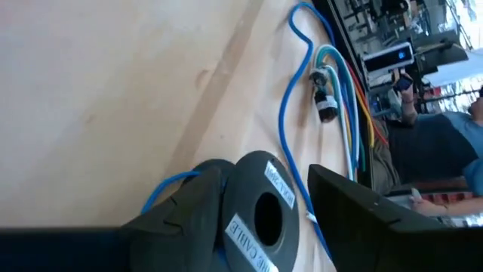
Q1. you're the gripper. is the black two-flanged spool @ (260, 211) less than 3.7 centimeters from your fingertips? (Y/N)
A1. Y

